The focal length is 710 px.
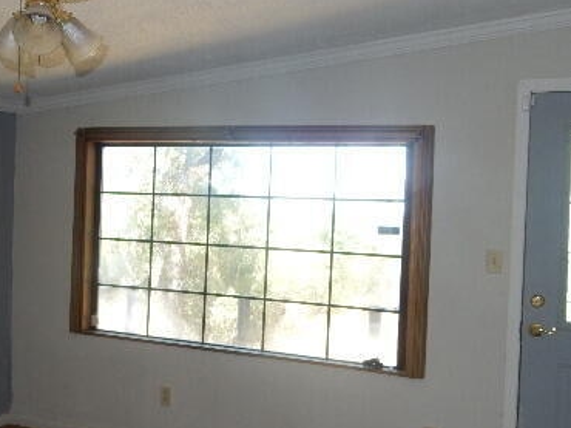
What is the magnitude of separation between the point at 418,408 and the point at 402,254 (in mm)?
747

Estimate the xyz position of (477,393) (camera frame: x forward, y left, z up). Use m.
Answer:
(3.32, -0.89, -0.83)

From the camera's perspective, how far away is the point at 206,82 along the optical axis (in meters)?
3.85

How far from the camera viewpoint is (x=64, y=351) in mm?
4211

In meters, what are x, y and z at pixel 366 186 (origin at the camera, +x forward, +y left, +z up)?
(3.60, -0.41, 0.14)

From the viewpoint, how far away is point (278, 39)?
10.7 feet

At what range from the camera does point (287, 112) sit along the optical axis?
3.69 meters

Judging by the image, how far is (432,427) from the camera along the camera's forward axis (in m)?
3.40

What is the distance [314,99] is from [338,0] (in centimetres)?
91

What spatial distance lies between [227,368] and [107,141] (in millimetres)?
1490

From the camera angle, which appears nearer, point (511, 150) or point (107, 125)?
point (511, 150)

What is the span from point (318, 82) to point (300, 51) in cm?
19

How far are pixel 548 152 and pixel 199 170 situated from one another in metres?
1.82

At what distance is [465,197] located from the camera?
335cm

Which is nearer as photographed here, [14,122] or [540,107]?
[540,107]

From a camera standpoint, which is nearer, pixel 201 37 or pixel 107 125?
pixel 201 37

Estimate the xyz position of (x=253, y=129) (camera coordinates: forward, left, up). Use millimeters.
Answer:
(3730, 169, 449)

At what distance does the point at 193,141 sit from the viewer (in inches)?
154

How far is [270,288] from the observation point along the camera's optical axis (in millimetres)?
3801

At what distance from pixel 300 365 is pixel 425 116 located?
1.40 meters

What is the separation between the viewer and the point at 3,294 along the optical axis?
4.30 metres
